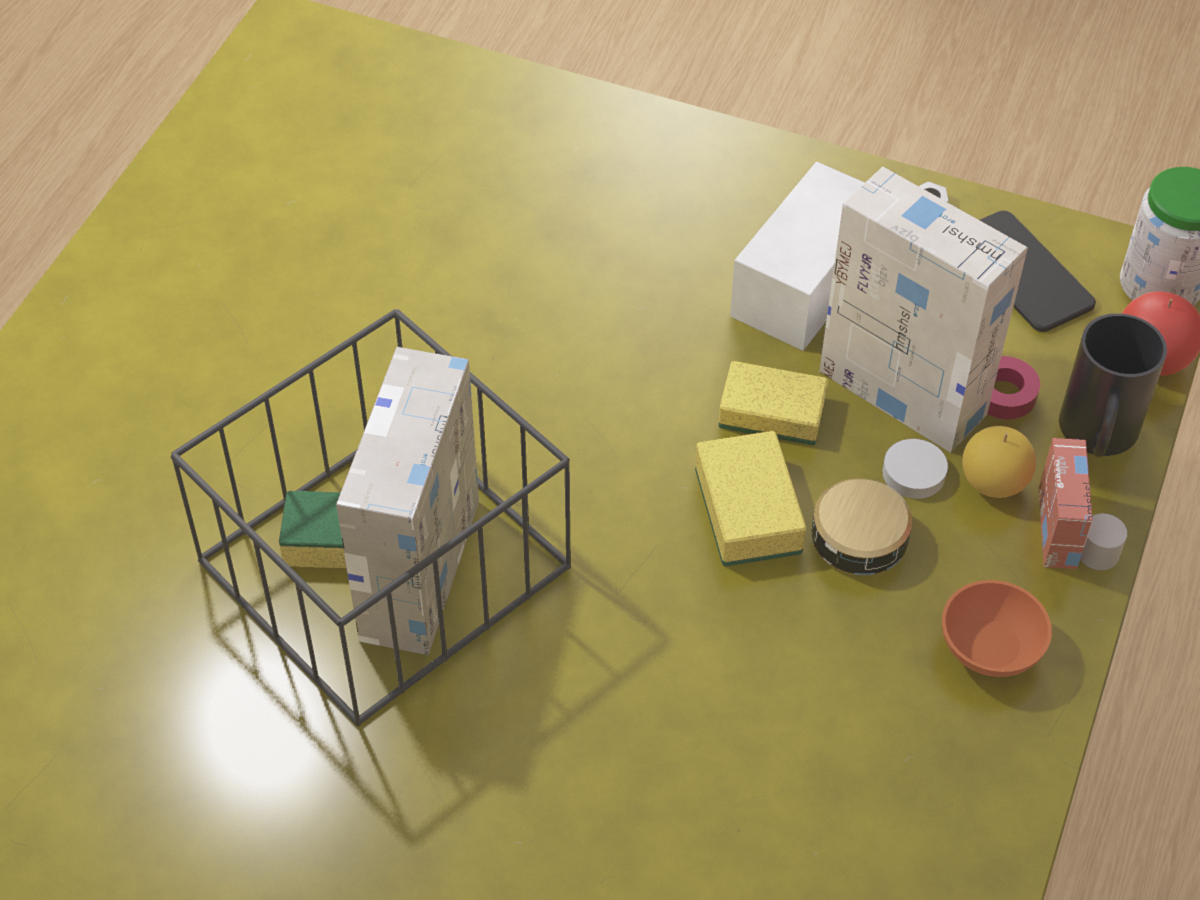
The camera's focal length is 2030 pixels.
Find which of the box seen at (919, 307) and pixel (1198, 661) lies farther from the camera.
Pixel (1198, 661).
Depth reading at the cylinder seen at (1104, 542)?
175 cm.
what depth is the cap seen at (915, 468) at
182 cm.
